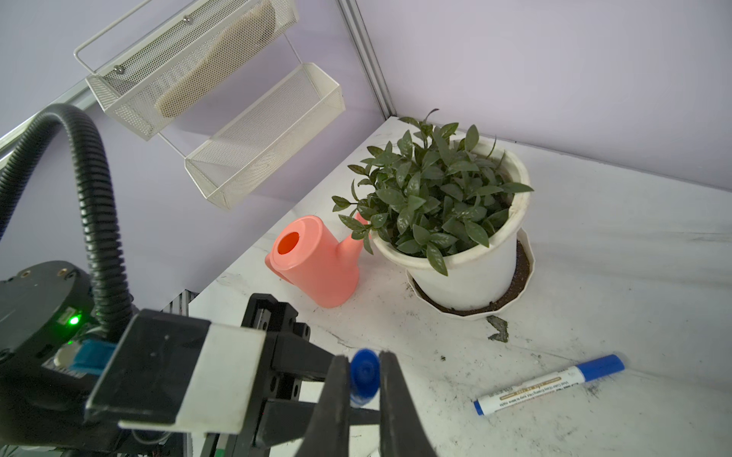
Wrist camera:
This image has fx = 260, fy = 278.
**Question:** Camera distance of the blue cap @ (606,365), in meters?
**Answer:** 0.237

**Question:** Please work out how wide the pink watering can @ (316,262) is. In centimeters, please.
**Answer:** 9.0

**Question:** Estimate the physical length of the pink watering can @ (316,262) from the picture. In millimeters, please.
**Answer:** 143

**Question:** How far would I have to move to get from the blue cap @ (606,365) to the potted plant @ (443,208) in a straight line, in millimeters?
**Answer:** 203

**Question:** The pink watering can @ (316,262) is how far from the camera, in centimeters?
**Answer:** 36.0

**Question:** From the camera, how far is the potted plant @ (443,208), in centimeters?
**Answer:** 23.5

